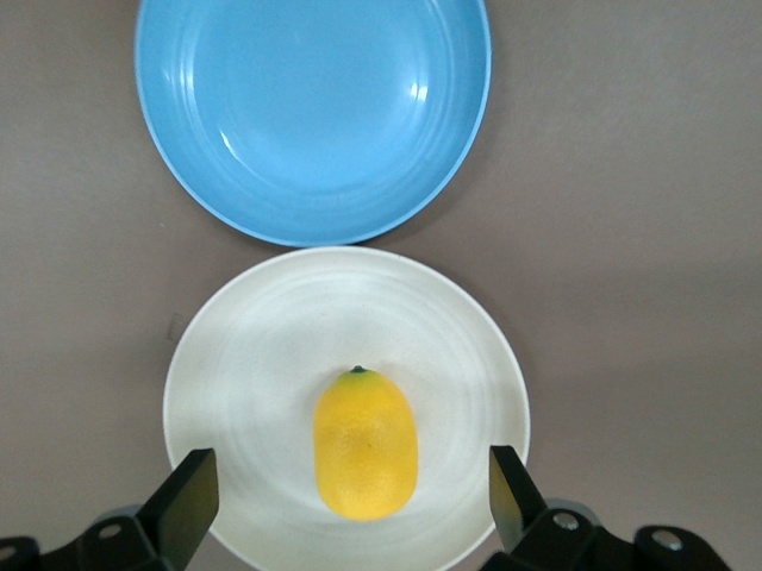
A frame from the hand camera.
the lemon at [363, 427] span across ... 6 centimetres.
length of the lemon at [363, 427] ... 8 centimetres.
sensor-to-lemon at [363, 427] distance ... 25 centimetres.
